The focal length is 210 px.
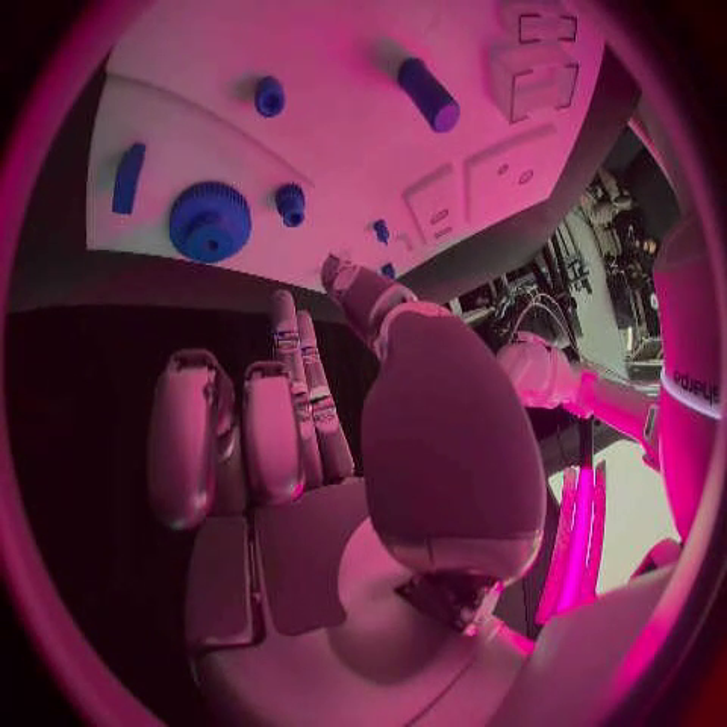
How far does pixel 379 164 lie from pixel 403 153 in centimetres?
2.1

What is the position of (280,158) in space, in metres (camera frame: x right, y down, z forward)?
(-0.050, -0.107, 0.102)

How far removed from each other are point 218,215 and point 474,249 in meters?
0.404

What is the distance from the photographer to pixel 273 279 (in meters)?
0.231

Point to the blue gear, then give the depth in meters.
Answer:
[211,221], 0.102 meters

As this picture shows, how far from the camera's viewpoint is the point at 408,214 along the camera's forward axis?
20.3 centimetres

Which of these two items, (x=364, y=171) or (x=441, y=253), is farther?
(x=441, y=253)

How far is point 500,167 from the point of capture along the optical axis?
14.4 cm

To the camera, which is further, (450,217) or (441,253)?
(441,253)

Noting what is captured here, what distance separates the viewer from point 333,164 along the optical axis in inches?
4.81

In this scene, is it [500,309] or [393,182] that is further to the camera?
[500,309]

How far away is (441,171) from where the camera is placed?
152 millimetres

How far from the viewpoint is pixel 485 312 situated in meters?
1.357

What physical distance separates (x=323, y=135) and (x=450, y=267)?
14.30 inches

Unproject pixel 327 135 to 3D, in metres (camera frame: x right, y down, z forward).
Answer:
(-0.019, -0.118, 0.100)

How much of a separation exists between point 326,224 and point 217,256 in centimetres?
10.2

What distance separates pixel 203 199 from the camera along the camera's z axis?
0.303 ft

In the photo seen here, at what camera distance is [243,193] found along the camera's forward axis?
0.371 feet
